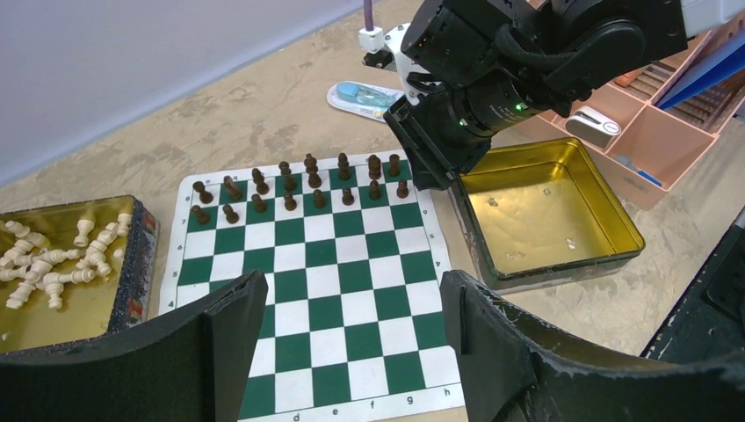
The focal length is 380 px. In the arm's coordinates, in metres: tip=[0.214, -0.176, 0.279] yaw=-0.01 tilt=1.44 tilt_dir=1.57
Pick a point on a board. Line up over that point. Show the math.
Board: at (326, 291)
Spot straight below the gripper: (376, 398)
Error right in the image ≈ -0.057 m
Error up in the image ≈ 0.109 m
Image right, in the arm's axes = (cos(yaw), sin(yaw)) = (cos(-0.01), sin(-0.01)) = (1.000, -0.010)
Image up, in the arm's axes = (-sin(yaw), cos(yaw)) = (0.010, 1.000)
Move = error right * image right + error up * image up = -0.057 * (1.000, -0.010) + 0.109 * (0.010, 1.000) = (-0.056, 0.110) m
New position = tip + move = (0.214, -0.176) + (-0.056, 0.110) = (0.158, -0.066) m
Distance to move = sqrt((-0.056)^2 + 0.110^2) = 0.123 m
Lined up to begin with (within 0.02 m)? 0.123 >= 0.02, so no
